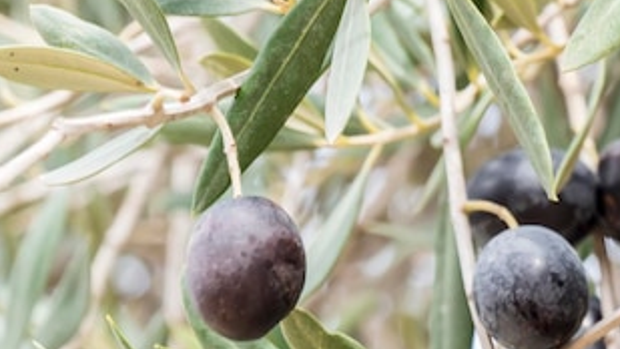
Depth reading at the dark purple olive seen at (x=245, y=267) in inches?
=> around 15.0 inches
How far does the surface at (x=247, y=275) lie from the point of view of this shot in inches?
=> around 15.0 inches
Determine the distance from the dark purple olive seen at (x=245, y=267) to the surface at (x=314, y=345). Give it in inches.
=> around 0.8 inches
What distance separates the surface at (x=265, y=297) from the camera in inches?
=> around 15.0 inches
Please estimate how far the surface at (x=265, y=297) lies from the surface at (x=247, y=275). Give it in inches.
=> around 0.2 inches
